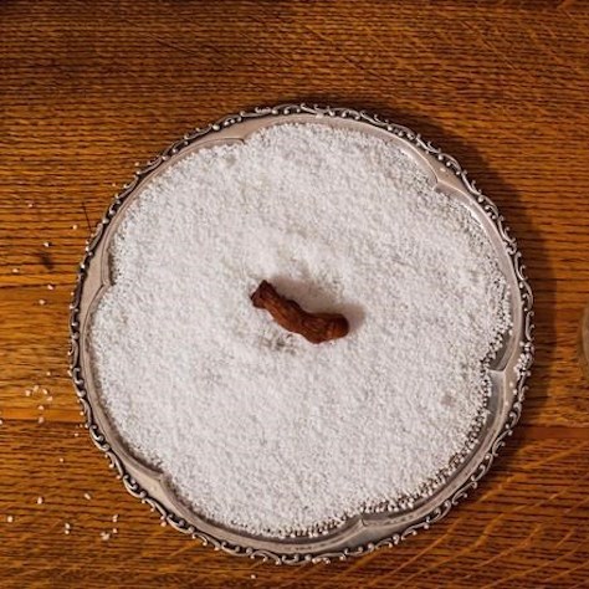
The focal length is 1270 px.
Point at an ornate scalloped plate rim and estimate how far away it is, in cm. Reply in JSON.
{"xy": [513, 384], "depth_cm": 84.8}
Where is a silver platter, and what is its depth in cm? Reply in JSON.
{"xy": [357, 526], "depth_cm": 84.4}
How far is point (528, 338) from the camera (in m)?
0.848
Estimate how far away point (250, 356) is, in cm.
84.6
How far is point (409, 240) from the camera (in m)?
0.853
